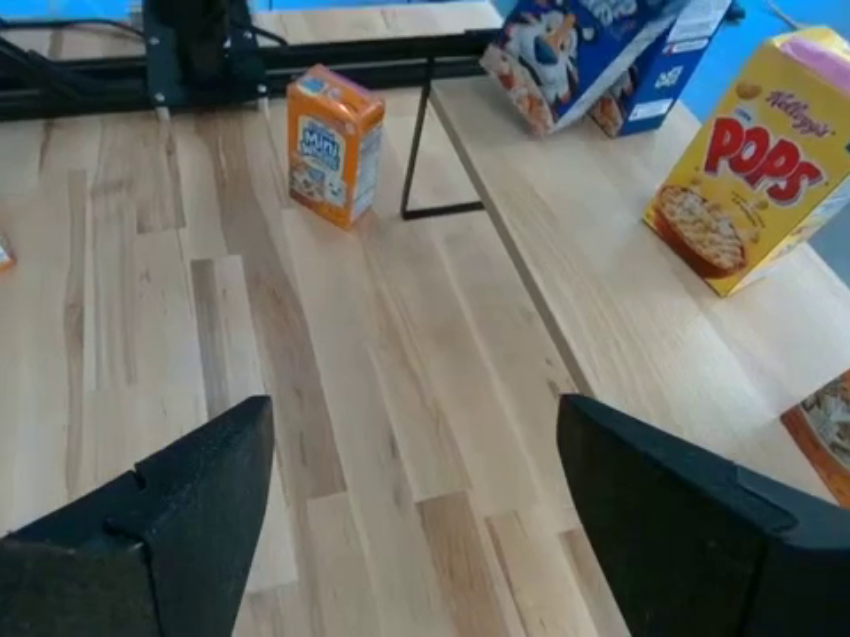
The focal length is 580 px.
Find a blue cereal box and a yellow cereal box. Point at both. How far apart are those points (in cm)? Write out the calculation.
Blue cereal box: pixel (567, 45), depth ≈ 35.4 cm
Yellow cereal box: pixel (815, 121), depth ≈ 26.3 cm
Difference across the image ≈ 11.5 cm
Depth difference = 35.4 - 26.3 = 9.1 cm
Straight-line distance = sqrt(difference across the image^2 + depth difference^2) = sqrt(11.5^2 + 9.1^2) = 14.7 cm
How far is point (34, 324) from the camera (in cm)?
45.8
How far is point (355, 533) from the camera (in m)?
0.387
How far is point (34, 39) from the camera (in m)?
0.669
